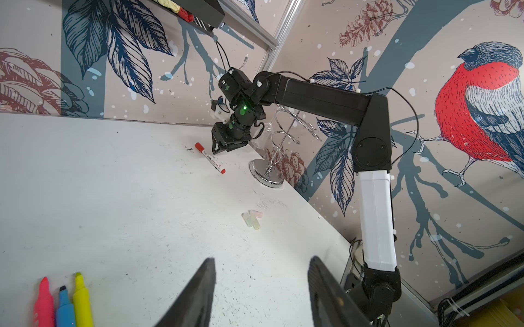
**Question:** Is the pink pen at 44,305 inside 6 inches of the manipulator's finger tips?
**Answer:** No.

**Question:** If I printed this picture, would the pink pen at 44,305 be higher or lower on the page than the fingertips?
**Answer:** Lower.

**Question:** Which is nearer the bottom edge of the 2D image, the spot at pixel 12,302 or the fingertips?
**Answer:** The spot at pixel 12,302.

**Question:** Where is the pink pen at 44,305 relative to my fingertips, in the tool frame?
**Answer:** 24.7 centimeters left / 14.8 centimeters down / 6.1 centimeters forward.

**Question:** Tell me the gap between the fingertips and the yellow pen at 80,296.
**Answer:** 28.4 centimeters.

